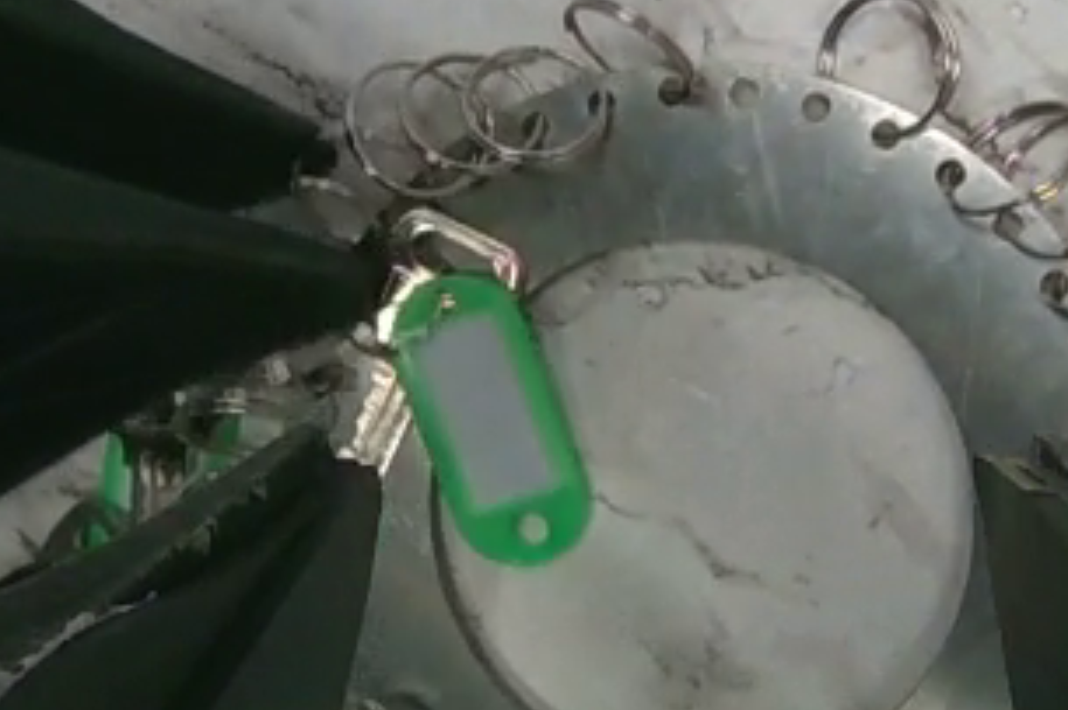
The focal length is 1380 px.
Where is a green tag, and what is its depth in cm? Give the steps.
Pixel: (467, 358)
Edges: (438, 277), (543, 562)
Size in pixels = sqrt((543 - 438)^2 + (562 - 277)^2) = 304 px
Physical size: about 4.9 cm
Depth = focal length * physical size / size in pixels = 1380 * 4.9 / 304 = 22.2 cm
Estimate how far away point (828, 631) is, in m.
0.215
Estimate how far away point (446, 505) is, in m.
0.223
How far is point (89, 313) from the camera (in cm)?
17.8
